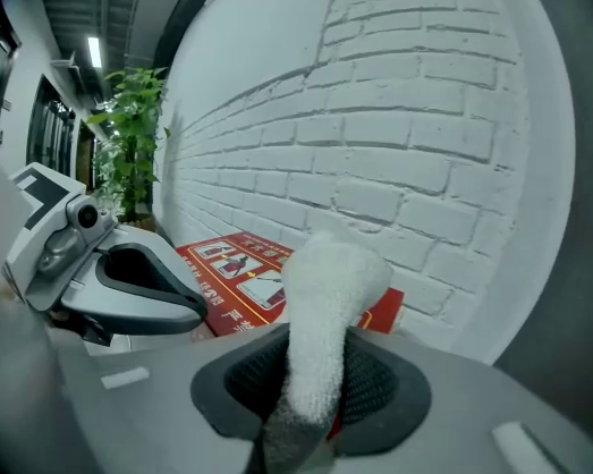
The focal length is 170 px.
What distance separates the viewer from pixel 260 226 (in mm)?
482

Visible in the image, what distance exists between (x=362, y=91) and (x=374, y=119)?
0.067 meters

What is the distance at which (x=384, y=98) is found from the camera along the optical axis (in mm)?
219

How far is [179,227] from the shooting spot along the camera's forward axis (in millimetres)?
1137

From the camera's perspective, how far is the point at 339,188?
305 millimetres

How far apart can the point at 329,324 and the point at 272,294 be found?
0.128 metres

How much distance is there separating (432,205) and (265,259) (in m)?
0.274

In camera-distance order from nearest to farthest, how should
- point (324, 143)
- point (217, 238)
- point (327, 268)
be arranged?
point (327, 268) < point (324, 143) < point (217, 238)

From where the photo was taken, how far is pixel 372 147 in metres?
0.252

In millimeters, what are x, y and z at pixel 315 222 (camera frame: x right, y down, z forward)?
(40, -30, 352)

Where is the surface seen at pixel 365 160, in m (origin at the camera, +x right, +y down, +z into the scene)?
(0.115, -0.132, 0.264)

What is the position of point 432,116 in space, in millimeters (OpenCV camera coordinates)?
(197, -185, 178)

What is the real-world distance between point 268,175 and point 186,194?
77.5 centimetres

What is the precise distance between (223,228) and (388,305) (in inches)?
23.95

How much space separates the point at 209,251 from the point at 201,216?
23.24 inches

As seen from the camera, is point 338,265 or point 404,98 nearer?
point 338,265

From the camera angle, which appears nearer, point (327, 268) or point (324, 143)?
point (327, 268)

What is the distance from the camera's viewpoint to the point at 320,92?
11.68 inches

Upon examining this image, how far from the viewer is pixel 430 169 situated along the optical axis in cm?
19.8

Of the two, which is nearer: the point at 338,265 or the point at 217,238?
the point at 338,265

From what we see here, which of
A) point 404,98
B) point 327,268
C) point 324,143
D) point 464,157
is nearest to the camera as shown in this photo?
point 327,268

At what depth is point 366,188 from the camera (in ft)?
0.887

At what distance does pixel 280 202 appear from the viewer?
0.414 m
